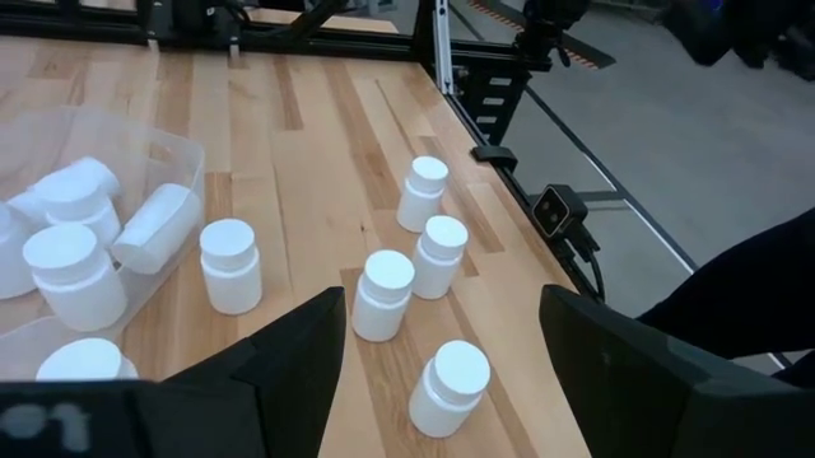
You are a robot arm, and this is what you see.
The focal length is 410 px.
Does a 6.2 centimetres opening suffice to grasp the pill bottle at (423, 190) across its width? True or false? true
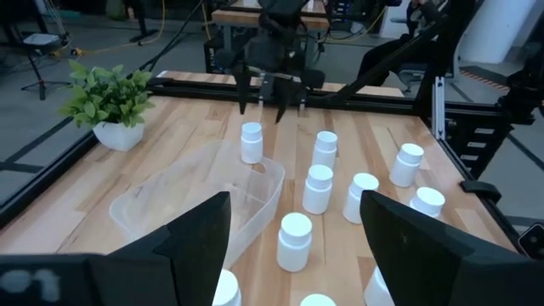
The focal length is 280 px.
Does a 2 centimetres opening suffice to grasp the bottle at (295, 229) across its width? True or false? false
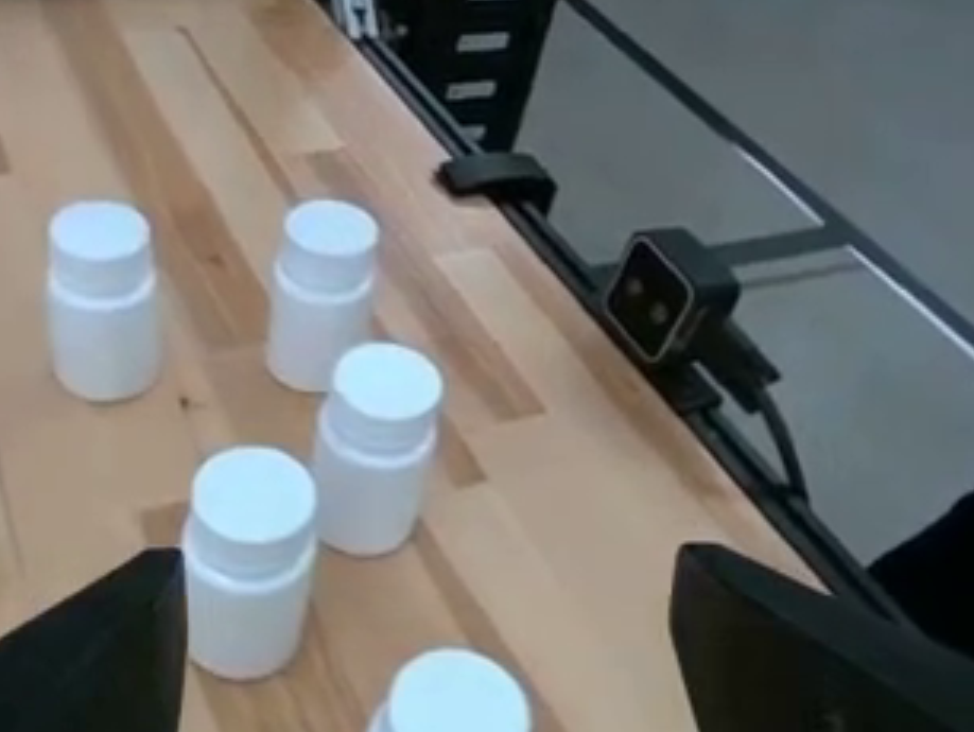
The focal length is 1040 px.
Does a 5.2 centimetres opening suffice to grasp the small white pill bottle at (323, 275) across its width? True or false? true
